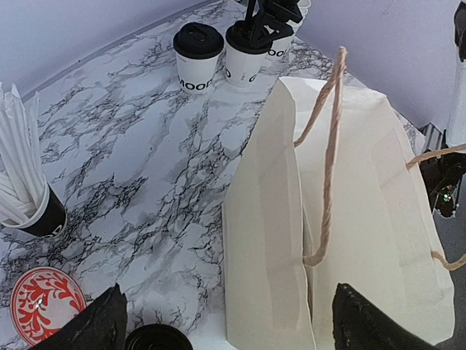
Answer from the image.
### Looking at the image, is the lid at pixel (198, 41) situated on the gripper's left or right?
left

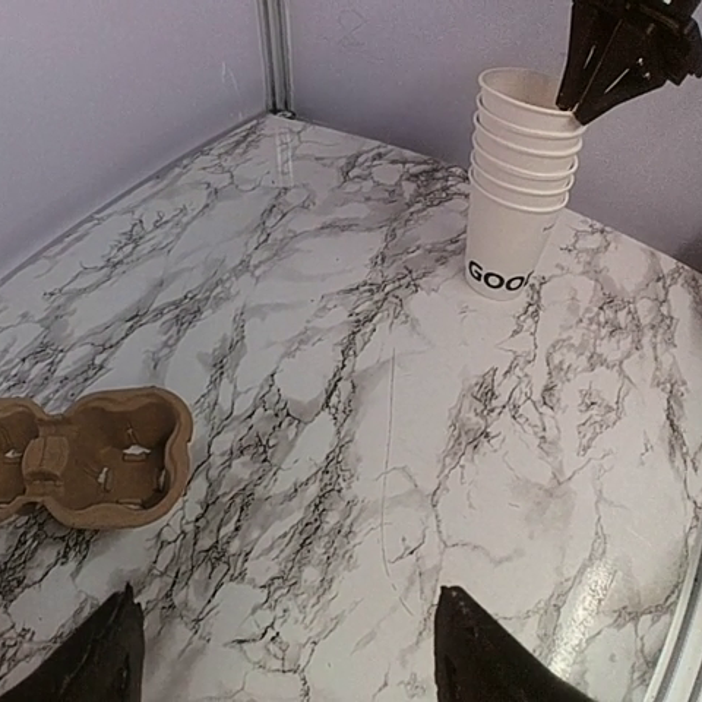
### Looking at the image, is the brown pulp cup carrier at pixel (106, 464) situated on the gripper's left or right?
left

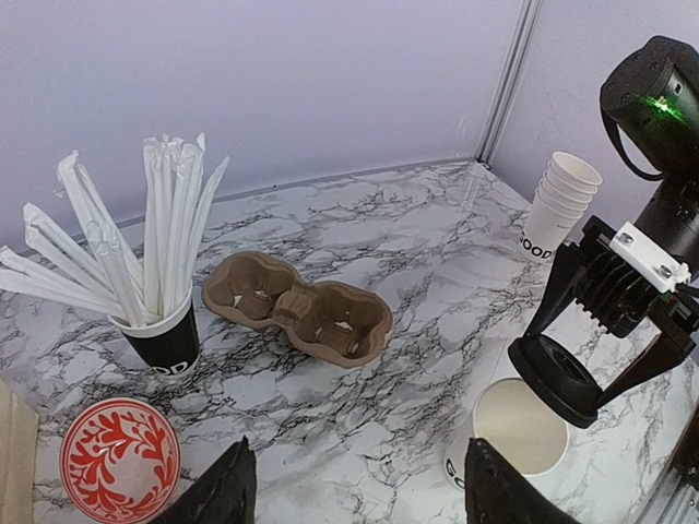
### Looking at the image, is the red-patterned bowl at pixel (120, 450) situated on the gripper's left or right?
left

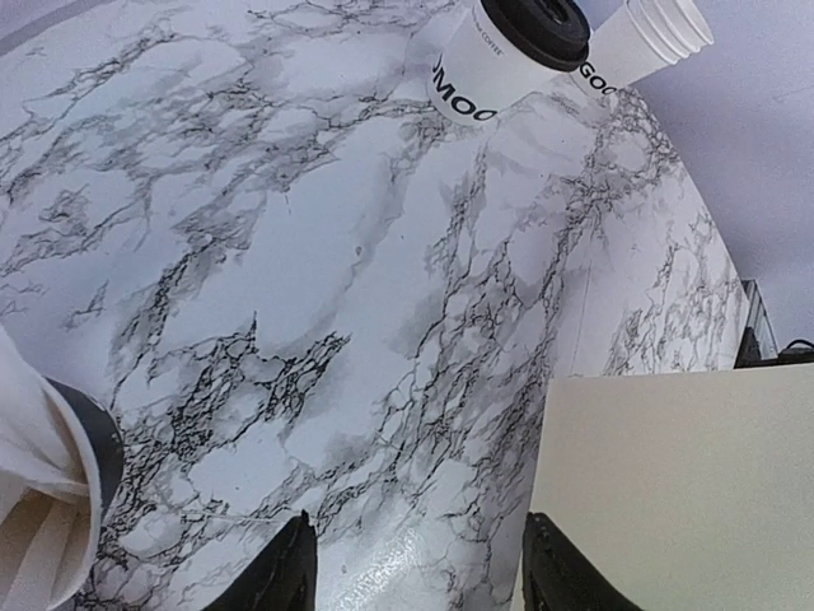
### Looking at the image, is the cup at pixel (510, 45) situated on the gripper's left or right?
right

